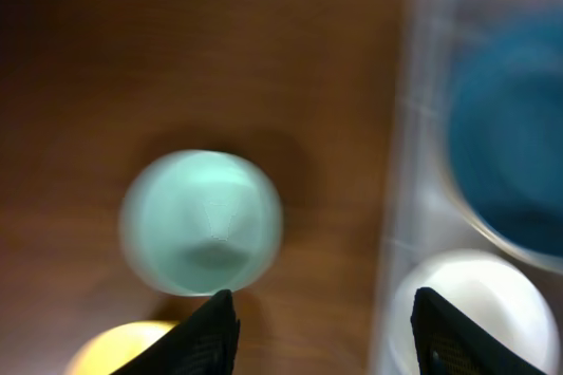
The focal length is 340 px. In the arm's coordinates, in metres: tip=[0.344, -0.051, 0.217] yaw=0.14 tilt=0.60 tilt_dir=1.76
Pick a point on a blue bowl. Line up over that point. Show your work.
Blue bowl: pixel (556, 131)
Spot straight below the gripper: (334, 256)
Gap right in the picture ≈ 0.196 m
Gap up in the picture ≈ 0.113 m
Picture right, in the arm's axes = (cos(yaw), sin(yaw)) = (cos(0.14), sin(0.14)) = (0.990, 0.140)
Picture up, in the arm's axes = (-sin(yaw), cos(yaw)) = (-0.140, 0.990)
Move = gap right * picture right + gap up * picture up = 0.196 * (0.990, 0.140) + 0.113 * (-0.140, 0.990) = (0.178, 0.139) m
New position = tip + move = (0.344, -0.051) + (0.178, 0.139) = (0.522, 0.088) m
Length of the move = sqrt(0.178^2 + 0.139^2) = 0.226 m
Already lined up (within 0.02 m)? 0.226 >= 0.02, so no
